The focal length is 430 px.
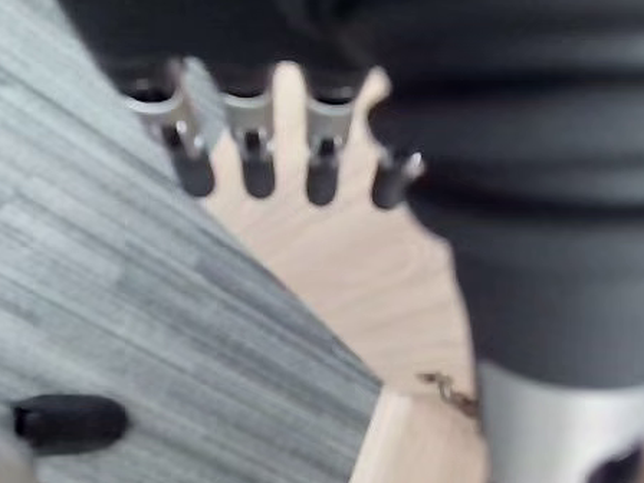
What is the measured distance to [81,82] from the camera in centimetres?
64.4

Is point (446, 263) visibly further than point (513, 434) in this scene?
Yes

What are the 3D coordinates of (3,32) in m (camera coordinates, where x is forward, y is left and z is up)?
(0.616, 0.430, 0.281)

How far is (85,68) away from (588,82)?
74.7 cm

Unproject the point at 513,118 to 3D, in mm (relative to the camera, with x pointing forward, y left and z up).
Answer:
(48, -21, 13)

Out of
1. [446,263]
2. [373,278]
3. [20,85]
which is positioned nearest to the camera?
[446,263]

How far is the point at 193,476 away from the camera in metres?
0.54

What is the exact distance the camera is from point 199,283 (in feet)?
2.05

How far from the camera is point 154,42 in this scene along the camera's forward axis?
7.7 centimetres

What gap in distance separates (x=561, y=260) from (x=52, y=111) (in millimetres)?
708

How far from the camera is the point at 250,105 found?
0.433 ft

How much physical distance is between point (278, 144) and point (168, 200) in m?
0.29

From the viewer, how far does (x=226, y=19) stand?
68 mm

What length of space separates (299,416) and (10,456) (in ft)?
1.42

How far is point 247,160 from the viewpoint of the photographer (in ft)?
0.51

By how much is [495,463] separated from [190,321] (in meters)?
0.57

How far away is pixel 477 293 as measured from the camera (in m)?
0.06

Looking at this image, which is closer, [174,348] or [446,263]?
[446,263]

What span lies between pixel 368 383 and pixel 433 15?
0.70 meters

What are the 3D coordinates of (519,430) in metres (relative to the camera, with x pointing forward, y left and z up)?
(0.069, -0.032, -0.031)

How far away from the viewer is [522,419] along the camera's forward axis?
0.07 m

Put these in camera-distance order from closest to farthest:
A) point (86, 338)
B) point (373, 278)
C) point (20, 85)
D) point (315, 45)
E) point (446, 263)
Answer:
point (315, 45) → point (446, 263) → point (373, 278) → point (86, 338) → point (20, 85)

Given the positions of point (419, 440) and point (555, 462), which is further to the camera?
point (419, 440)
